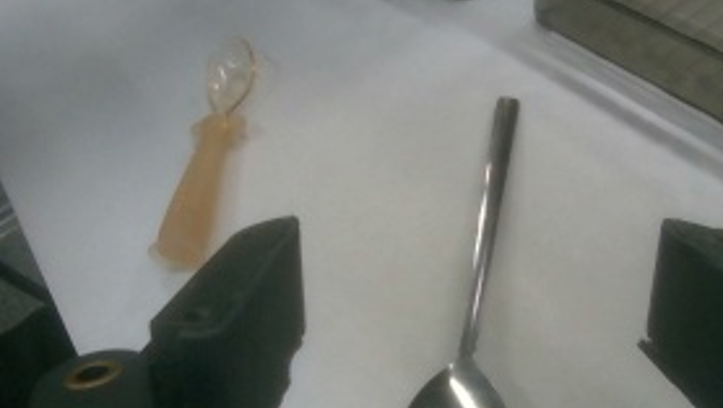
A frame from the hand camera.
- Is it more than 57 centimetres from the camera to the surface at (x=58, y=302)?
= No.
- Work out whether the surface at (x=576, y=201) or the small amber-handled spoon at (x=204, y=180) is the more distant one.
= small amber-handled spoon at (x=204, y=180)
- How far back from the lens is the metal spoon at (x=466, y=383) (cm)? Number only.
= 16.5
